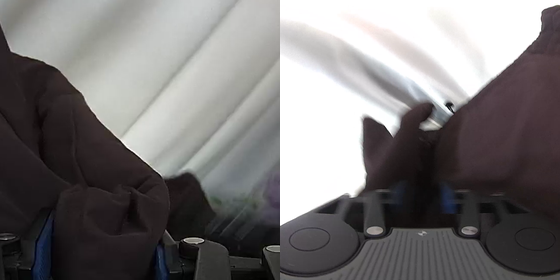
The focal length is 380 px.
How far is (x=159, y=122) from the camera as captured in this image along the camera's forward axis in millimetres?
633

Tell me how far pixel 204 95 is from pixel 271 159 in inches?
13.14

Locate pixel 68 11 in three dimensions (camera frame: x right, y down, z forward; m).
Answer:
(-0.086, -0.161, 0.444)

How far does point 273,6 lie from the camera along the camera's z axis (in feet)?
1.88

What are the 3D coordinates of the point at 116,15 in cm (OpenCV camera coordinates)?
(-2.8, -16.4, 47.6)

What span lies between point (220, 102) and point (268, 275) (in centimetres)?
58.9

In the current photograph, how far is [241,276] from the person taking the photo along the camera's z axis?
8.8cm

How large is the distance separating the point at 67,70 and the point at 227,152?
413 millimetres

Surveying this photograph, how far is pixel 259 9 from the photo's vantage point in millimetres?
566

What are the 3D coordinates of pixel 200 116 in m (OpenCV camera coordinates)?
(0.106, -0.041, 0.655)

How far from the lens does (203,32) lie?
54.7 centimetres

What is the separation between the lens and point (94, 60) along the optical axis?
1.668 feet

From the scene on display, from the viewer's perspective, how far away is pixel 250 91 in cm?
66.9

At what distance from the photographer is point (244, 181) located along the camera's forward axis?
88.0cm

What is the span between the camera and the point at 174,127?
65.2cm

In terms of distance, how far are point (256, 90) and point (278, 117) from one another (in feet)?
0.50
